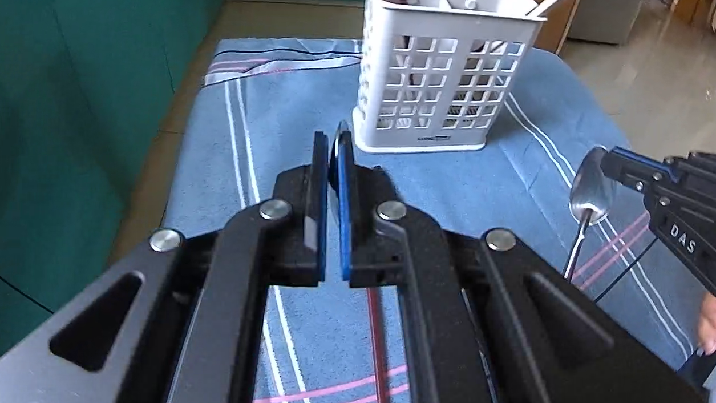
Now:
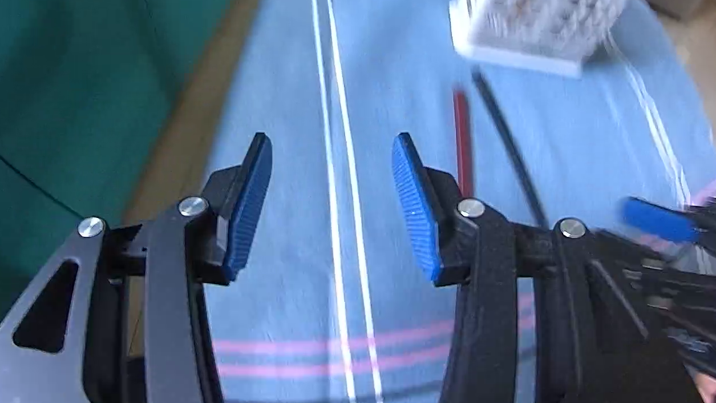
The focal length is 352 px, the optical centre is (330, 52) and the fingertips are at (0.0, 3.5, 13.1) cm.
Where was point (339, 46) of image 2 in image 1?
[254, 164]
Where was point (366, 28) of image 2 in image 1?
[277, 142]
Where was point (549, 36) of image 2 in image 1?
[442, 126]
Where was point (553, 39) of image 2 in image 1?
[447, 127]
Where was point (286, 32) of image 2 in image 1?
[209, 152]
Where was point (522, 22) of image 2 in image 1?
[414, 119]
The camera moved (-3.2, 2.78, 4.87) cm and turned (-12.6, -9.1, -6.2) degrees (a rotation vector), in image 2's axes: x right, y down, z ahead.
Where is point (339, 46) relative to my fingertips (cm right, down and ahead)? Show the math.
Match in image 1: (254, 164)
Lens distortion: too large to triangulate
Estimated depth ≈ 27.5 cm
Right of the camera = (x − centre x) × depth ÷ focal length = (339 − 330) × 27.5 ÷ 352 = 0.7 cm
Down from the camera = (y − centre y) × depth ÷ focal length = (46 − 52) × 27.5 ÷ 352 = -0.5 cm
From the fingertips = (right, down, depth) − fingertips = (0.7, -0.5, 27.5) − (0.0, 3.5, 13.1) = (0.7, -4.0, 14.4) cm
Between the fingers? no
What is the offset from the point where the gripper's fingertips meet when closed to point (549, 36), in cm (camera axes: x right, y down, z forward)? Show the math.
Match in image 1: (442, 126)
Lens distortion: too large to triangulate
Estimated depth ≈ 25.0 cm
Right of the camera ≈ 18.1 cm
Down from the camera ≈ -1.3 cm
From the fingertips = (right, down, depth) − fingertips = (18.1, -1.3, 25.0) − (0.0, 3.5, 13.1) = (18.1, -4.8, 11.9) cm
Between the fingers? no
